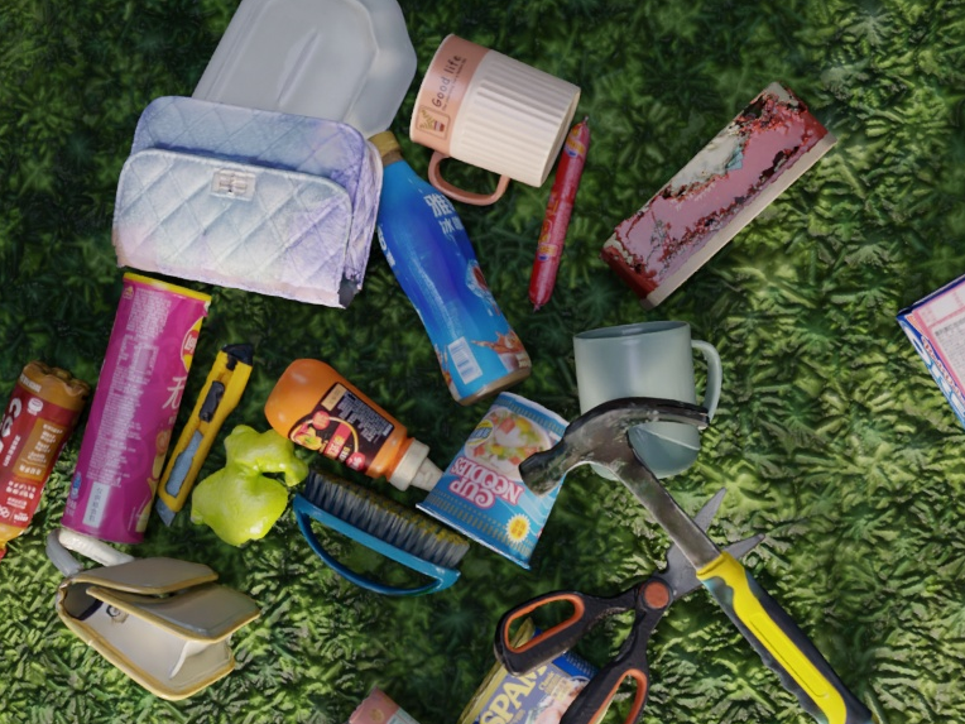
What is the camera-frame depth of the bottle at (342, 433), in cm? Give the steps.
Opposite edges: (276, 383), (439, 477)
True size across the view ≈ 14.8 cm
Apparent size = √((439 - 276)² + (477 - 383)²) = 188 px
Focal length ≈ 1160 px
Depth = focal length × true size / apparent size = 1160 × 14.8 / 188 = 91.3 cm
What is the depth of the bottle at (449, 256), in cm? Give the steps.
Opposite edges: (375, 135), (499, 391)
True size across the view ≈ 21.9 cm
Apparent size = √((499 - 375)² + (391 - 135)²) = 284 px
Depth = focal length × true size / apparent size = 1160 × 21.9 / 284 = 89.5 cm
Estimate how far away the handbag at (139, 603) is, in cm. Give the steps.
Opposite edges: (47, 534), (234, 667)
True size across the view ≈ 17.5 cm
Apparent size = √((234 - 47)² + (667 - 534)²) = 229 px
Depth = focal length × true size / apparent size = 1160 × 17.5 / 229 = 88.6 cm
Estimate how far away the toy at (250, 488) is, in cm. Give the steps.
Opposite edges: (281, 436), (217, 536)
True size across the view ≈ 9.6 cm
Apparent size = √((281 - 217)² + (536 - 436)²) = 119 px
Depth = focal length × true size / apparent size = 1160 × 9.6 / 119 = 93.6 cm
